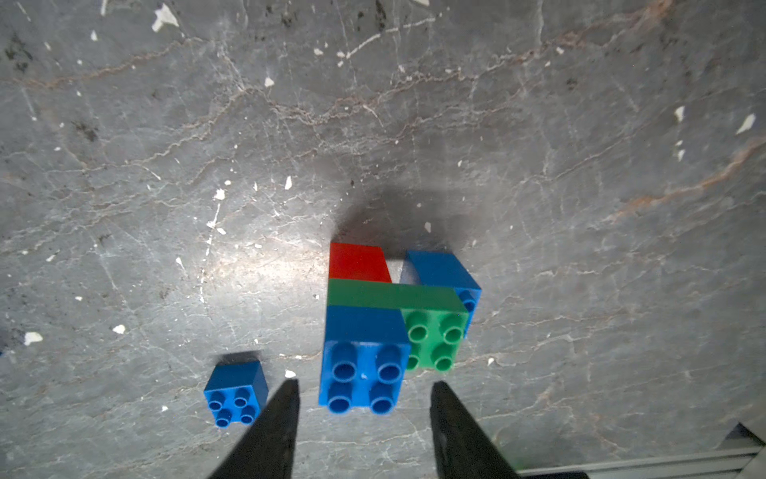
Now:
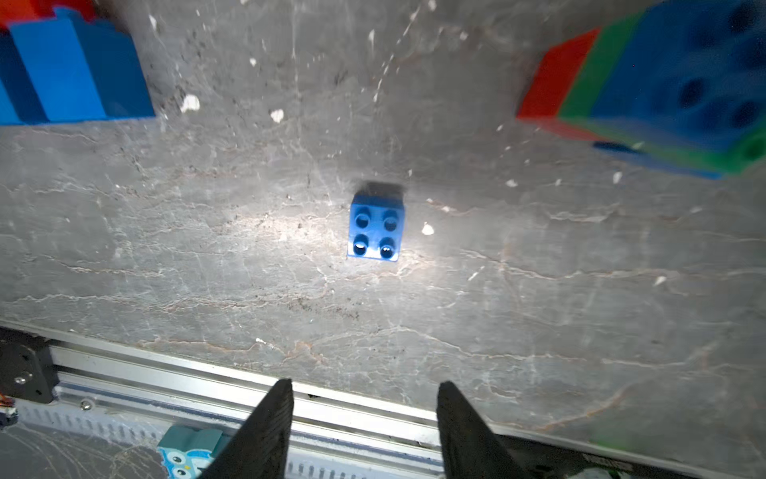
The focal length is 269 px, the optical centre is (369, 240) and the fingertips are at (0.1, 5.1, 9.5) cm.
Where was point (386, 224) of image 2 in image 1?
[237, 402]
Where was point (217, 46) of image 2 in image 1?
[39, 294]
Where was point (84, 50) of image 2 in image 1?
out of view
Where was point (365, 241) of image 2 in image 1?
[227, 416]
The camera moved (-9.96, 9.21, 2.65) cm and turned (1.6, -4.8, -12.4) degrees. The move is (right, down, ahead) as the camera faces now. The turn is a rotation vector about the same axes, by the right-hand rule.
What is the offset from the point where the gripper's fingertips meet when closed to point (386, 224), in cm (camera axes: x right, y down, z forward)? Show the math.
Match in image 1: (237, 402)
Lens distortion: small
Corrected for the turn = (237, 402) rotated by (-1.6, 4.8, 12.4) degrees = (231, 376)
Disparity in x = 231 − 386 = -155 px
Pixels from centre = 231 − 369 = -138 px
Depth = (focal length × move right − pixels from centre × move ahead) ÷ disparity = (269 × (-9.96) − (-138) × 2.65) ÷ (-155) = (-2679.24 − (-365.7)) ÷ (-155) = -2313.54 ÷ (-155) = 14.9 cm
Right of the camera = (x − centre x) × depth ÷ focal length = (386 − 369) × 14.9 ÷ 269 = 0.9 cm
Down from the camera = (y − centre y) × depth ÷ focal length = (224 − 240) × 14.9 ÷ 269 = -0.9 cm
Offset = (right, down, depth) − fingertips = (0.9, -0.9, 14.9) − (0.1, 5.1, 9.5) = (0.8, -6.0, 5.4) cm
Would closing now pinch that exact spot? no
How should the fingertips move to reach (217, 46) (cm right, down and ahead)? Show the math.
Match in image 1: (39, 294)
Lens distortion: small, but non-square pixels can throw off triangulation
Depth by eye ≈ 14.7 cm
Right of the camera ≈ -8.3 cm
Down from the camera ≈ -9.9 cm
Offset = (right, down, depth) − fingertips = (-8.3, -9.9, 14.7) − (0.1, 5.1, 9.5) = (-8.4, -15.0, 5.2) cm
Would closing now pinch that exact spot? no
